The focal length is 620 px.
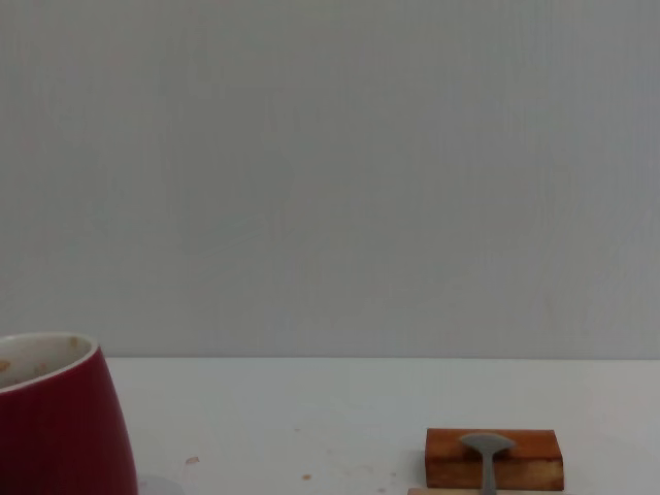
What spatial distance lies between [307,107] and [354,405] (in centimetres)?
19.9

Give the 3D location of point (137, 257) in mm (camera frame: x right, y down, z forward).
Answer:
(-154, 6, 485)

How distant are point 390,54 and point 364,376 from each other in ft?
0.710

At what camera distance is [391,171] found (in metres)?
0.426

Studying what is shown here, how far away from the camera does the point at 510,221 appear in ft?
1.383

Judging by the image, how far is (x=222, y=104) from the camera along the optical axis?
0.434 metres

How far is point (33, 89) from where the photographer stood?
18.01 inches

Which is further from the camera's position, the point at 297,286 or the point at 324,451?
the point at 297,286

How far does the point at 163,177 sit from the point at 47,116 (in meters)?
0.096

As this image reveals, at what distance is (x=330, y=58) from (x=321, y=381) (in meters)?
0.217

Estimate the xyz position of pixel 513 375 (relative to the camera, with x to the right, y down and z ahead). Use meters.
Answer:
(0.117, 0.084, 0.416)

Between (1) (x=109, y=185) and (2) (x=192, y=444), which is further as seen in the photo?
(1) (x=109, y=185)

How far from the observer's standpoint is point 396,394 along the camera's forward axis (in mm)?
398

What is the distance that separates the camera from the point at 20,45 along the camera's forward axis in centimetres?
45.0

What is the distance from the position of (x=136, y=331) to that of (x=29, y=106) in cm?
18.8

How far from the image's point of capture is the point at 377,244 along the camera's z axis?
1.452 ft

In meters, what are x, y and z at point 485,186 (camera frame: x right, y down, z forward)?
(0.099, -0.042, 0.418)

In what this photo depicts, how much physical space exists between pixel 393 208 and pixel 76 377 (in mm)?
259

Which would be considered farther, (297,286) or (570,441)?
(297,286)

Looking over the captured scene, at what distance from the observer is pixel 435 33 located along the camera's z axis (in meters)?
0.397

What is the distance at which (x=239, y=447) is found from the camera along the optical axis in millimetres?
343
